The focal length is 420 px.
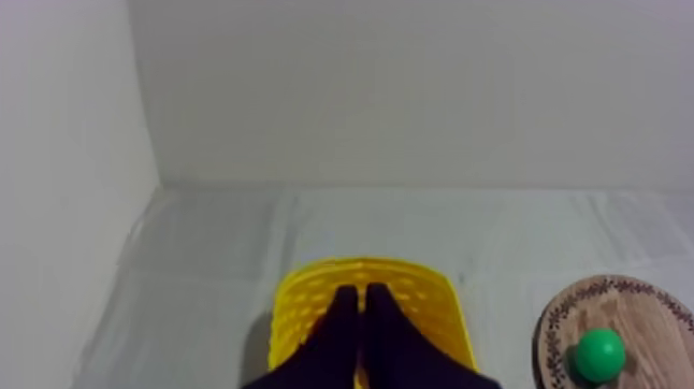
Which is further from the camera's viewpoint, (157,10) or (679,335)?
(157,10)

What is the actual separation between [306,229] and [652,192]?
0.758 m

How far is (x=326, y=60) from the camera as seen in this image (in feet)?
2.088

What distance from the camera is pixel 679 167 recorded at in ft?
2.399

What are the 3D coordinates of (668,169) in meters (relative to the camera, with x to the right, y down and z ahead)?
(0.730, -0.058, 0.734)

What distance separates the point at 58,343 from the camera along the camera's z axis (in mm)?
411

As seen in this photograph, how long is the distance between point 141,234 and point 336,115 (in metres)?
0.398

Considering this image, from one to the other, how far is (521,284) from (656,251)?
0.318 metres

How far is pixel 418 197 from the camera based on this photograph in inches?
29.06

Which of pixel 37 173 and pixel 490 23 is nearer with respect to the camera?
pixel 37 173

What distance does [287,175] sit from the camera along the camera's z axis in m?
0.753

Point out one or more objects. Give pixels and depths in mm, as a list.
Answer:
- pear (599, 353): 405 mm
- board (656, 313): 486 mm
- basket (314, 302): 462 mm

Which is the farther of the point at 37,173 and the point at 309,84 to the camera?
the point at 309,84

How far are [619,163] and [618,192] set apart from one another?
0.067m

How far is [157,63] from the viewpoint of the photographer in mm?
630

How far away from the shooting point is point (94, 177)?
1.710ft

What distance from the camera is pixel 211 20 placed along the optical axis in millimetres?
595

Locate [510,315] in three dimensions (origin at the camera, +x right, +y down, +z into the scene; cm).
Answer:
(22.4, 16.6, 52.1)
